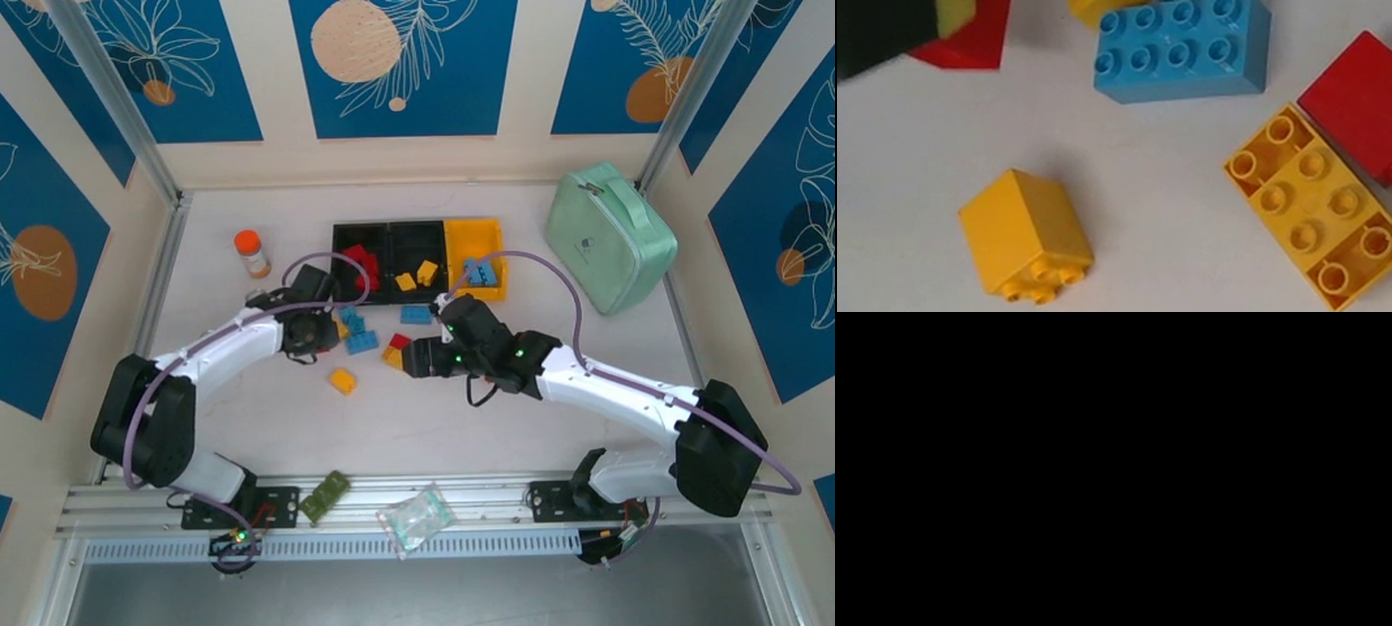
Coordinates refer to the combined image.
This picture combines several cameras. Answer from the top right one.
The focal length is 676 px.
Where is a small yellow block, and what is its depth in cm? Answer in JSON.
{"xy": [1024, 235], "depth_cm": 24.7}
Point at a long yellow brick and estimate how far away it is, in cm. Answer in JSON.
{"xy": [1317, 209], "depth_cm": 20.8}
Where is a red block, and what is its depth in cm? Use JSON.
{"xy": [1380, 106], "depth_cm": 20.7}
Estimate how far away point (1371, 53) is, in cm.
21.1
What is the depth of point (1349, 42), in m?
0.231
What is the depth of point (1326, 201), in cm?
20.2
